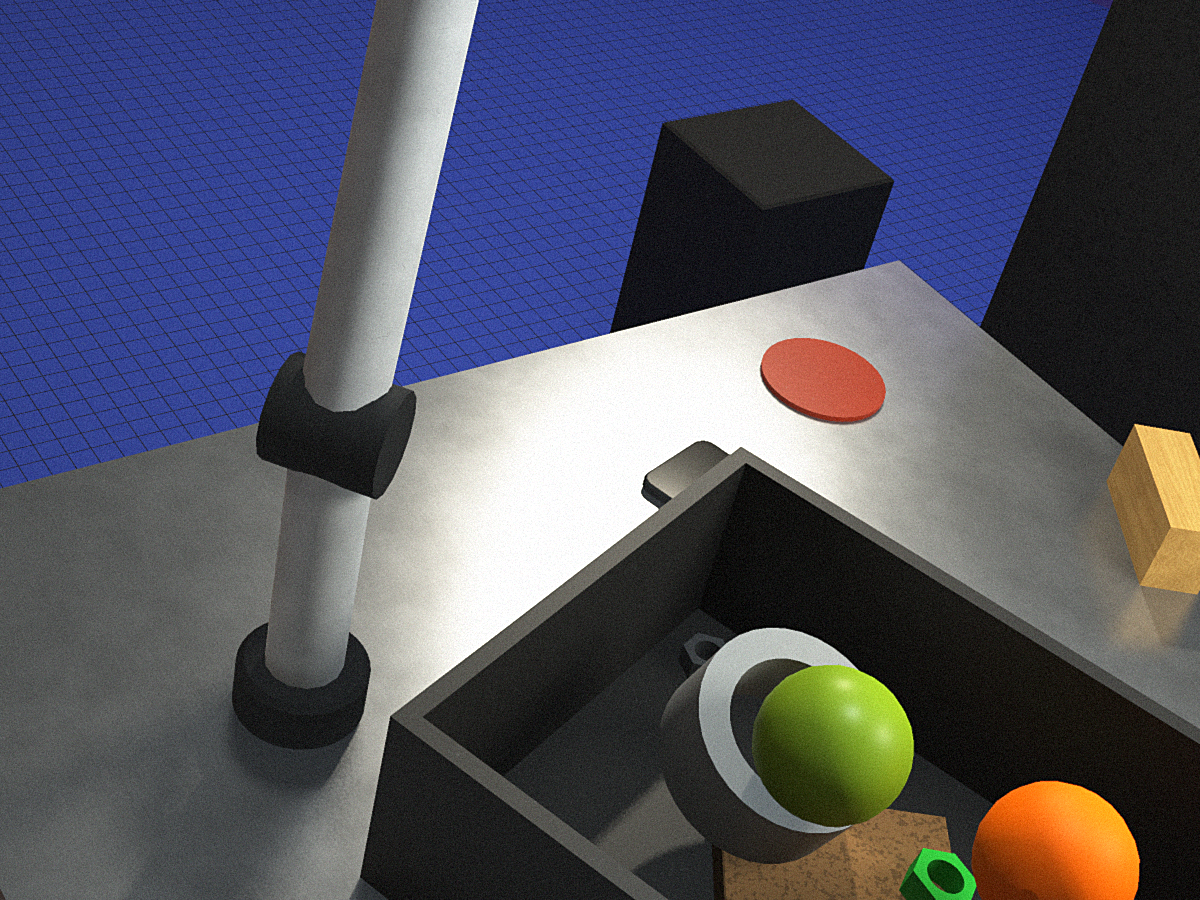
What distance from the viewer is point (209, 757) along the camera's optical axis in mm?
942

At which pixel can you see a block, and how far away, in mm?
(1160, 507), 1194 mm

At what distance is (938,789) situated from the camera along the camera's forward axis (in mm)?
1023

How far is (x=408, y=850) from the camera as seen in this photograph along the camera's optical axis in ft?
2.843

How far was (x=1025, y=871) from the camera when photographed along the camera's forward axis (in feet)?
2.700

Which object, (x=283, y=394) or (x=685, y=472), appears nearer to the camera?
(x=283, y=394)

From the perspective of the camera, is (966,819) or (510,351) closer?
(966,819)

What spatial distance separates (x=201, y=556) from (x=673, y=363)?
39.3 centimetres

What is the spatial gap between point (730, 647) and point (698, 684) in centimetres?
2.8

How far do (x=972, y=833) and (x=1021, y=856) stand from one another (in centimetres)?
18.1

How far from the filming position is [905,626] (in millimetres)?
1006

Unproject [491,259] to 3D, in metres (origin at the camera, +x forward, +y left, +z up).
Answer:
(2.812, 0.168, 0.296)

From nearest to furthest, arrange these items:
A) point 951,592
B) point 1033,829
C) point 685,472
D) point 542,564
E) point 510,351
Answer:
1. point 1033,829
2. point 951,592
3. point 542,564
4. point 685,472
5. point 510,351

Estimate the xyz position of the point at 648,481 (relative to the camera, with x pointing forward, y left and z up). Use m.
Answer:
(1.174, -0.031, -0.020)

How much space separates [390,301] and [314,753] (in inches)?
10.83

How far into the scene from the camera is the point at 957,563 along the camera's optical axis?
1.186m

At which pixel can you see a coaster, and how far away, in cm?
[822, 379], 130.9 cm

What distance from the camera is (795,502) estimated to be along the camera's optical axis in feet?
3.335

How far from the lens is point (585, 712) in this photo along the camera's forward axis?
1.015m
